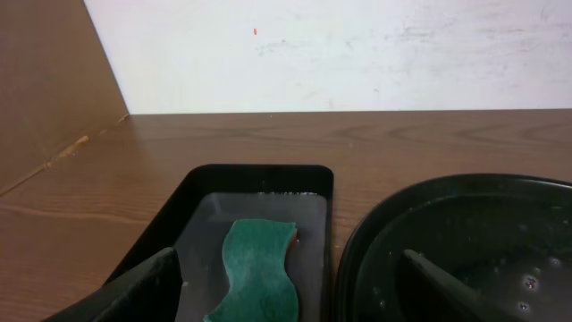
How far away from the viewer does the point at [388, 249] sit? 29 cm
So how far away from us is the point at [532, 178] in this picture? 34 cm
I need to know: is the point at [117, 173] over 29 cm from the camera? yep
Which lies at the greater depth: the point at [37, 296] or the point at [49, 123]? the point at [49, 123]
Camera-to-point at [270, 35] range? 53 cm
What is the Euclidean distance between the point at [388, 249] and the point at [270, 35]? 42 cm
